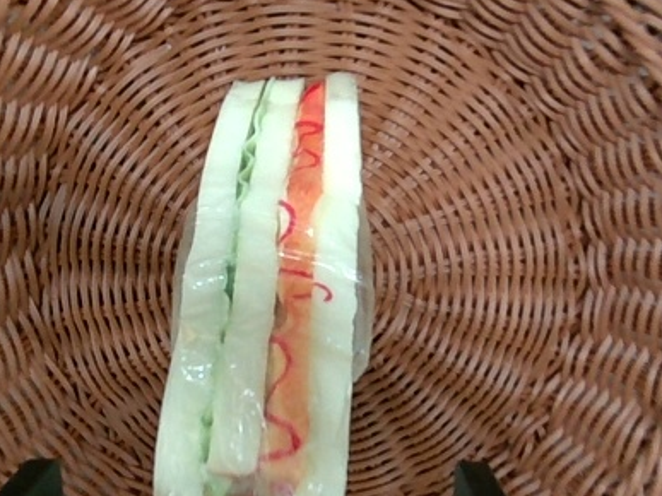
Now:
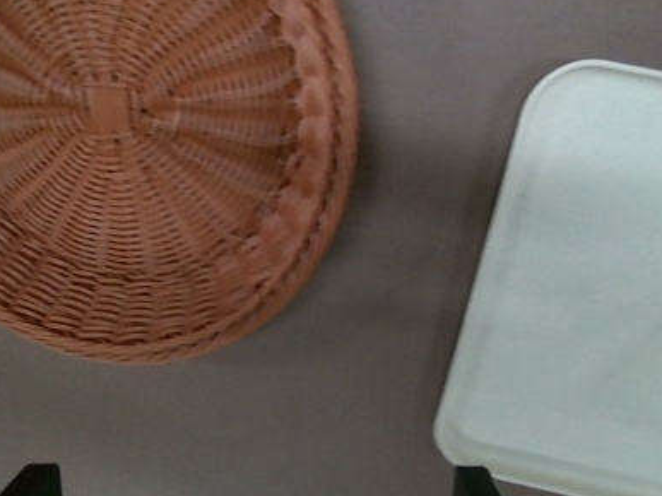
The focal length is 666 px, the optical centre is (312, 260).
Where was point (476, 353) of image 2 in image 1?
out of view
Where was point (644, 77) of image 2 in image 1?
out of view
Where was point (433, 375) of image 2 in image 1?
out of view
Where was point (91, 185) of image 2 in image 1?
hidden
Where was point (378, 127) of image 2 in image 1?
hidden
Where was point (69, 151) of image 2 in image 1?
hidden
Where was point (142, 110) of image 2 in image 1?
hidden
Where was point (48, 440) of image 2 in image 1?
out of view
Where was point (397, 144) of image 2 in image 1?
hidden
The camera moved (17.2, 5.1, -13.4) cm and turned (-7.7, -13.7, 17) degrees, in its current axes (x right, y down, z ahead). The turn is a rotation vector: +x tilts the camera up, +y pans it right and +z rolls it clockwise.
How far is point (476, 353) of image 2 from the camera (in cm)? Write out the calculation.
Same point in image 1: out of view, so can't triangulate
Depth by eye ≈ 41.7 cm
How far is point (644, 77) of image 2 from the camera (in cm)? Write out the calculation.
Same point in image 1: out of view, so can't triangulate
Depth by eye ≈ 34.8 cm
